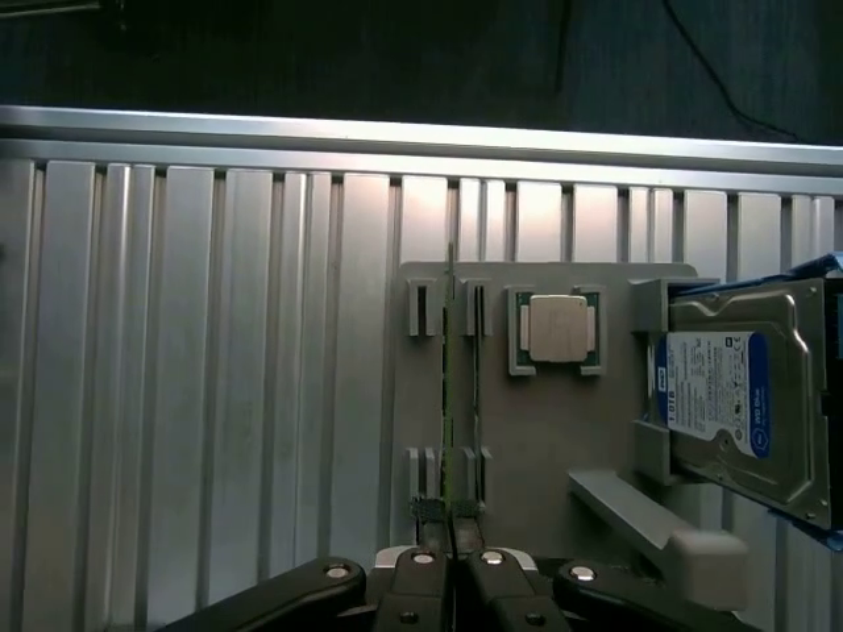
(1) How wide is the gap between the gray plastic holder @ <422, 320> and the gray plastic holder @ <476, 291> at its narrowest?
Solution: Approximately 1.6 centimeters
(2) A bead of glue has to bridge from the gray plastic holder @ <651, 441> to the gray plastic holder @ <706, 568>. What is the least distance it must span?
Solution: Approximately 1.6 centimeters
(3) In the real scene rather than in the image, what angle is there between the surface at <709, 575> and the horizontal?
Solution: Approximately 2 deg
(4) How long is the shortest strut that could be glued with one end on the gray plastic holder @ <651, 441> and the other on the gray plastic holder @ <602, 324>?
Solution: Approximately 3.9 centimeters
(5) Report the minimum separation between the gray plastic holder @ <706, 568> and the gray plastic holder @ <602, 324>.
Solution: Approximately 6.1 centimeters
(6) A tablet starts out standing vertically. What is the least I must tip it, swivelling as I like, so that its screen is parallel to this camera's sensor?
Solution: Approximately 86 deg
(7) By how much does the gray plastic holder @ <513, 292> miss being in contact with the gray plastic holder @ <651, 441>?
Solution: Approximately 7.7 centimeters
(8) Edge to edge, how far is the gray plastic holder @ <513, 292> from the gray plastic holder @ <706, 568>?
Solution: Approximately 6.9 centimeters
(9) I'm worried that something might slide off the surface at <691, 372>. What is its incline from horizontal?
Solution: Approximately 89 deg
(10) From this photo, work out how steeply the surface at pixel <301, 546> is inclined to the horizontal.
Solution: Approximately 0 deg
